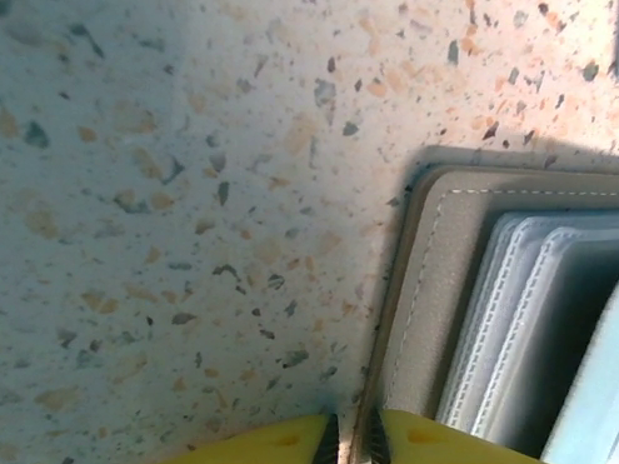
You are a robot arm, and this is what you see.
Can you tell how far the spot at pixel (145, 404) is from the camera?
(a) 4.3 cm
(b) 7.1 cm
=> b
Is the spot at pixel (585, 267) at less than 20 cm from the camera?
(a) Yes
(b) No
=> a
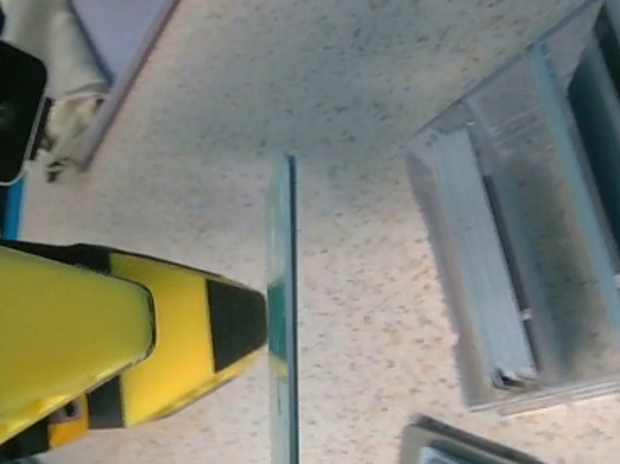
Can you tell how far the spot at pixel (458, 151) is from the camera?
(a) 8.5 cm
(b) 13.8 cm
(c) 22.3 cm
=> c
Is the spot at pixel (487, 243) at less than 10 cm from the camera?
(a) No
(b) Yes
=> a
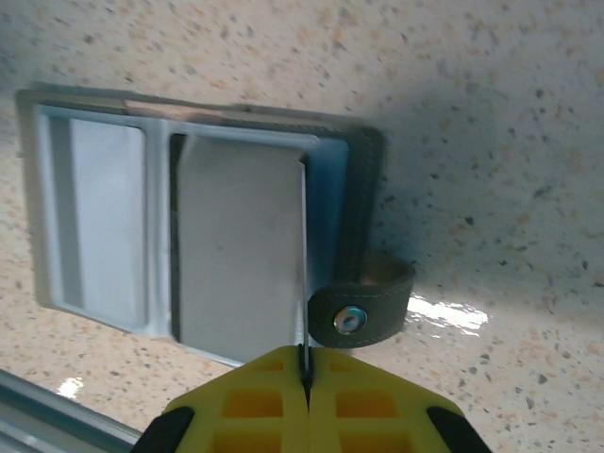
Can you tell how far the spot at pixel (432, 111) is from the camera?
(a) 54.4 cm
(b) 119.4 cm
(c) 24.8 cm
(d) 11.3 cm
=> d
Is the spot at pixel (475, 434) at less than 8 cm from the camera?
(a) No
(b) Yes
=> b
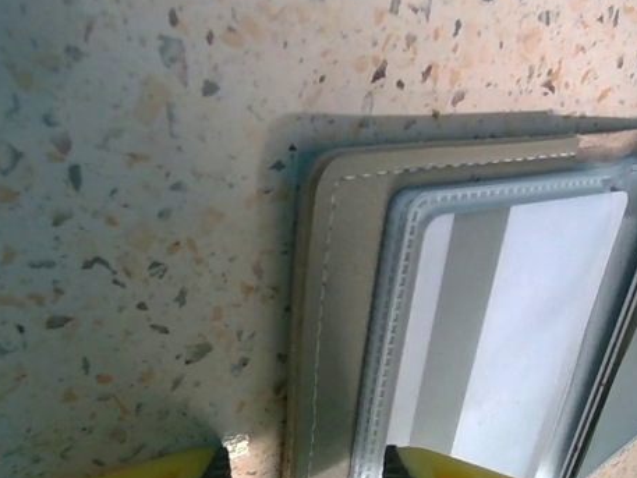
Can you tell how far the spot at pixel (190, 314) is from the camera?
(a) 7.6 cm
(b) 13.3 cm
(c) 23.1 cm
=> a
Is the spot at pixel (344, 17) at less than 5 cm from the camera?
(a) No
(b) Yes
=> a
